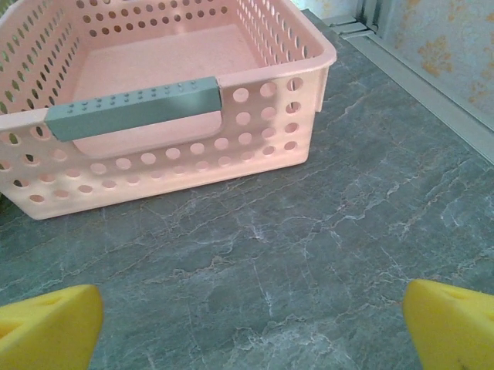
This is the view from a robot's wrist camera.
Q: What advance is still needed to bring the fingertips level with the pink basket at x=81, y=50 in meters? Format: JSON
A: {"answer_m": 0.311}
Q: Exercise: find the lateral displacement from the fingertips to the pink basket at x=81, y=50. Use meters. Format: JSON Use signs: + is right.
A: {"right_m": -0.197}
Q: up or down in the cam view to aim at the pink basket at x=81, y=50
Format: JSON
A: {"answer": "up"}
